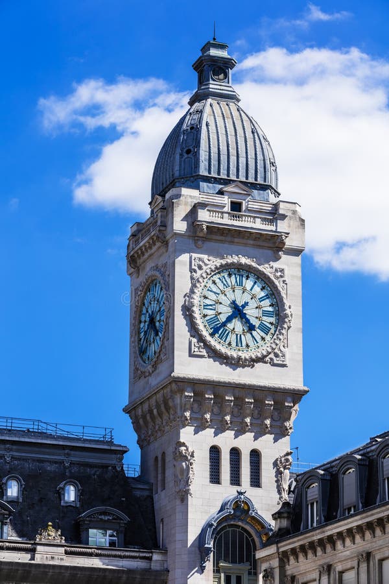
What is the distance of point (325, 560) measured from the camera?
77562 millimetres

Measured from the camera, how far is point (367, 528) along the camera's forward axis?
73.6 metres

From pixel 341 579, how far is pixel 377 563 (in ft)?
12.1

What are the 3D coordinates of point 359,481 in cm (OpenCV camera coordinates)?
(823, 943, 7638)

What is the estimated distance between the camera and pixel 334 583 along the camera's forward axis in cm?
7688

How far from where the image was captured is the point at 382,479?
7438 centimetres

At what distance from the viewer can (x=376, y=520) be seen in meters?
72.8

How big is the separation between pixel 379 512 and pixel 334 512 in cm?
693

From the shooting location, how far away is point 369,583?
243 ft

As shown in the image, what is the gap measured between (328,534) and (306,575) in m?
3.81

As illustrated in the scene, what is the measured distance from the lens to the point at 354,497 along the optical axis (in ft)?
251

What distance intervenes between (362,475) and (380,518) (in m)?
4.36

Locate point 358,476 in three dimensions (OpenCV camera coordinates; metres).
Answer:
(8.17, 9.21, 76.44)

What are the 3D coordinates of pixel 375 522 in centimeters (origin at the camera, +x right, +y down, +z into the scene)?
(860, 1098, 7294)

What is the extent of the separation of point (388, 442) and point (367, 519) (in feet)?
13.0

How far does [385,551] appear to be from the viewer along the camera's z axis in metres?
72.6

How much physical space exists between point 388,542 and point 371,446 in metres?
7.84

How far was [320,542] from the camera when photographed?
77875mm
